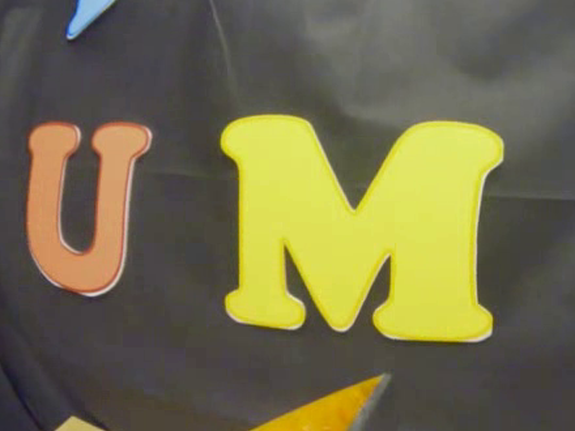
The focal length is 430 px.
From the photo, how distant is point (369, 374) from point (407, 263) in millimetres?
176

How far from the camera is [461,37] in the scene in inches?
17.00

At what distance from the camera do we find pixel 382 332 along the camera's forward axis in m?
0.48

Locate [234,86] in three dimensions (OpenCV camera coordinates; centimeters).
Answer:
(-8.4, -18.2, 53.1)

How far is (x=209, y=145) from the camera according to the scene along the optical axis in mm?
547

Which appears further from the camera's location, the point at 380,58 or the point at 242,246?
the point at 242,246

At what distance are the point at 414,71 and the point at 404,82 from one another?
21 millimetres

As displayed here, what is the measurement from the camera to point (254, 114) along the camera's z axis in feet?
1.70

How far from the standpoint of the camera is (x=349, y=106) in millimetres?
475

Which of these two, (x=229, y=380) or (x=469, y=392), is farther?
(x=229, y=380)

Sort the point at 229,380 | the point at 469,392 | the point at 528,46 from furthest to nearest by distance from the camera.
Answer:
the point at 229,380, the point at 469,392, the point at 528,46

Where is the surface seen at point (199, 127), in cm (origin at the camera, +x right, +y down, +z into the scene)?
(-13.0, -12.6, 55.2)

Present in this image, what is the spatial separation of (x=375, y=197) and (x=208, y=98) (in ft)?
0.91

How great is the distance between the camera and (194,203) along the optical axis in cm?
56.0

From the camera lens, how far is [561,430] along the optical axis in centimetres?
40.2

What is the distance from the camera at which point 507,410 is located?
16.87 inches

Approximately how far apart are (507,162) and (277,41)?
343 millimetres

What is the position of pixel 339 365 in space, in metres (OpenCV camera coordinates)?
(0.050, 0.214, 0.509)

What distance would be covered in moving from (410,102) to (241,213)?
25.7 cm

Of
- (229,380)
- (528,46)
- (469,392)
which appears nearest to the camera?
(528,46)

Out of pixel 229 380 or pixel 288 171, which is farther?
pixel 229 380

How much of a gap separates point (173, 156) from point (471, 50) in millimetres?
419

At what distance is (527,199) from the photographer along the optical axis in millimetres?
404
